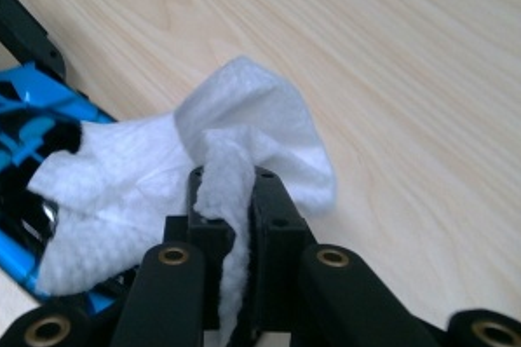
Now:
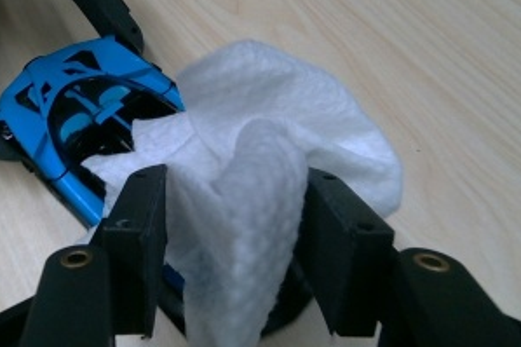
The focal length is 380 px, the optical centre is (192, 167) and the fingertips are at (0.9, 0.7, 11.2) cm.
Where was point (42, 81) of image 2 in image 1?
out of view
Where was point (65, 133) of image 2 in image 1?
out of view
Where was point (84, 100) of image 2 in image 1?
[2, 136]
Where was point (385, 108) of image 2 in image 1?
[323, 117]
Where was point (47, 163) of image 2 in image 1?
out of view
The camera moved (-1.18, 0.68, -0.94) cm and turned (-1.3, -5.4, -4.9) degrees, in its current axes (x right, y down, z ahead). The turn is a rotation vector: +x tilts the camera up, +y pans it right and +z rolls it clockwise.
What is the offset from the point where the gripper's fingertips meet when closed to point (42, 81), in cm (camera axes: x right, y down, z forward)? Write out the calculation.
In image 1: out of view, so can't triangulate
Estimated depth ≈ 15.9 cm
Right of the camera = (x - centre x) · depth / focal length = (42 - 192) · 15.9 / 380 = -6.3 cm
Down from the camera = (y - centre y) · depth / focal length = (81 - 167) · 15.9 / 380 = -3.6 cm
From the fingertips = (right, down, depth) - fingertips = (-6.3, -3.6, 15.9) - (0.9, 0.7, 11.2) = (-7.2, -4.3, 4.7) cm
Between the fingers? no
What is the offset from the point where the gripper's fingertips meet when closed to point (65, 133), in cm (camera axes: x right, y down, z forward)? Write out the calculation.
In image 1: out of view, so can't triangulate
Estimated depth ≈ 14.5 cm
Right of the camera = (x - centre x) · depth / focal length = (65 - 192) · 14.5 / 380 = -4.8 cm
Down from the camera = (y - centre y) · depth / focal length = (133 - 167) · 14.5 / 380 = -1.3 cm
From the fingertips = (right, down, depth) - fingertips = (-4.8, -1.3, 14.5) - (0.9, 0.7, 11.2) = (-5.7, -2.0, 3.3) cm
Between the fingers? no
